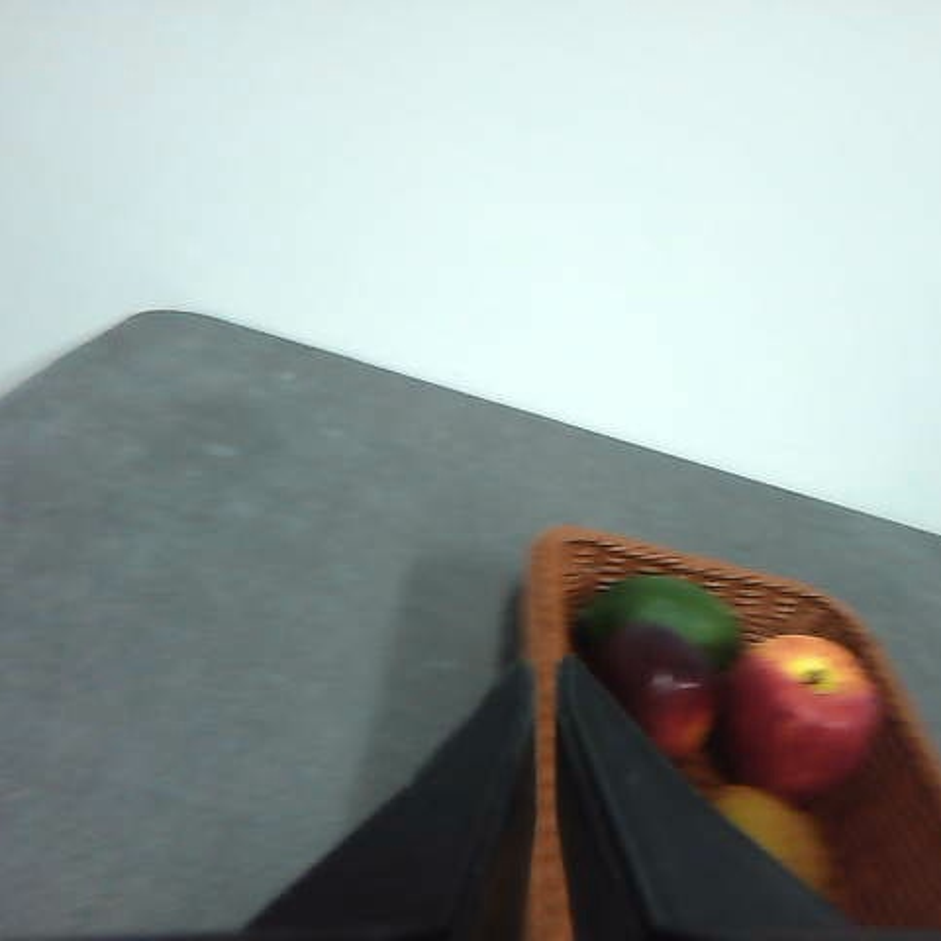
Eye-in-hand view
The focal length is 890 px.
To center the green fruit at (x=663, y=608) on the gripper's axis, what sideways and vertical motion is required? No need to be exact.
6 centimetres right and 15 centimetres down

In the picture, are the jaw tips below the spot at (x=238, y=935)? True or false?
false

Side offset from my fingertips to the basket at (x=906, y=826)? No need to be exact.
16 centimetres right

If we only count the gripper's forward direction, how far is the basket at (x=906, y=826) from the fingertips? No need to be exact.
about 21 centimetres

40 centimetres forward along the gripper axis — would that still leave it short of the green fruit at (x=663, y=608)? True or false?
false

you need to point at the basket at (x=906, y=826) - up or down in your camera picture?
down

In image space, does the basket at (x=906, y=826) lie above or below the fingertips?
below

